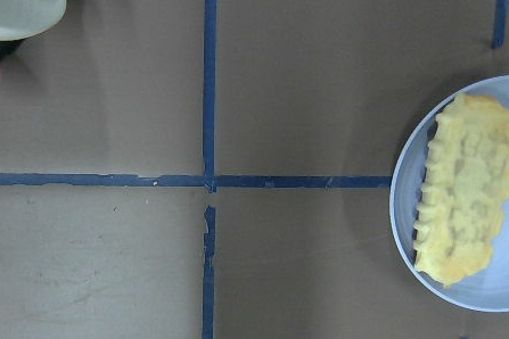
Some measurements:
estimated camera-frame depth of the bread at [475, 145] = 16 inches
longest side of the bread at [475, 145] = 6 inches
